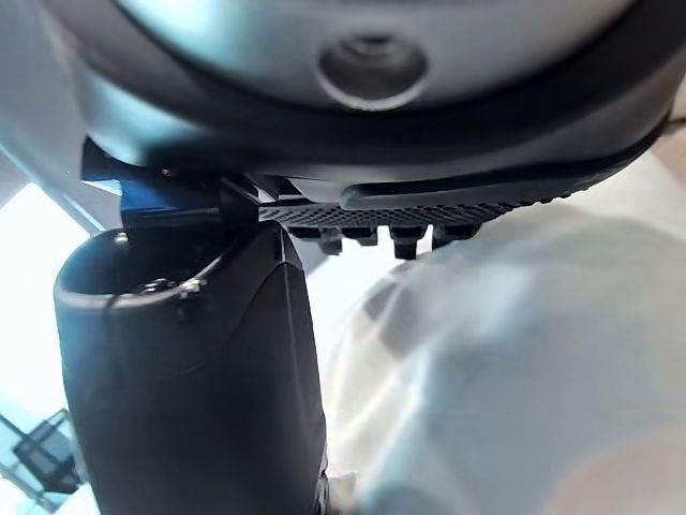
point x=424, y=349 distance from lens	14 centimeters.
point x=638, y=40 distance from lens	4 centimeters.
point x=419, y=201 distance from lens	7 centimeters.
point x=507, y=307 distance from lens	12 centimeters.
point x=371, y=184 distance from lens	7 centimeters.
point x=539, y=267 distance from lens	13 centimeters.
